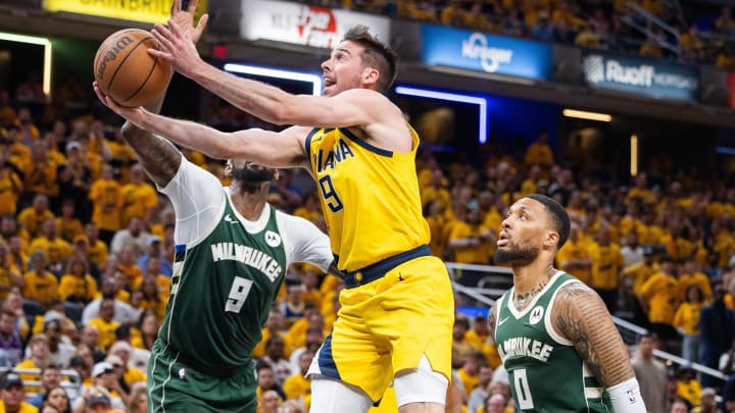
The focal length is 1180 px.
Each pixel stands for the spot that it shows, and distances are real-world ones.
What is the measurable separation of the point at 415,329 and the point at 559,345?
86 cm

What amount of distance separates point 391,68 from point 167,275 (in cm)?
845

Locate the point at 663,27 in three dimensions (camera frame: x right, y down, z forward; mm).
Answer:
(6652, -4044, 26594)

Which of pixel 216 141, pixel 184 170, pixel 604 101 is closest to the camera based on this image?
pixel 216 141

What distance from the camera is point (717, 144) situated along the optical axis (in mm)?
29969

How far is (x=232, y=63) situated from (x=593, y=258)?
9.13m

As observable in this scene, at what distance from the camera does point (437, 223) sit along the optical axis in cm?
1691

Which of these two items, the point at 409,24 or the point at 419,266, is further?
the point at 409,24

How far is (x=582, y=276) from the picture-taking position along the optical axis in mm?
16516

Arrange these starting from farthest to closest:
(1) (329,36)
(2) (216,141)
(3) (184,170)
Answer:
(1) (329,36)
(3) (184,170)
(2) (216,141)

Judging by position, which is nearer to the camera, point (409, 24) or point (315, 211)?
point (315, 211)

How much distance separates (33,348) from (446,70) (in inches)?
521

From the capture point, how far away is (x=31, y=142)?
16375mm

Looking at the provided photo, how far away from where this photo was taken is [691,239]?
66.0ft

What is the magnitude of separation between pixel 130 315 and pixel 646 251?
31.8 ft

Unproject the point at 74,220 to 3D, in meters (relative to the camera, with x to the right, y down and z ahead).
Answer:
(-3.65, 0.18, 14.70)

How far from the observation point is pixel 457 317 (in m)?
13.9

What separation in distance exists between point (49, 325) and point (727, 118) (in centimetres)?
2015

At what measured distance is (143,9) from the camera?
18719 mm

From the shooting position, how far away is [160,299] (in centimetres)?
1291

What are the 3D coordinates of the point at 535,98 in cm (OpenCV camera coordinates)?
(370, -238, 2600)

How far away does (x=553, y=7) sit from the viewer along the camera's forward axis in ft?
85.9
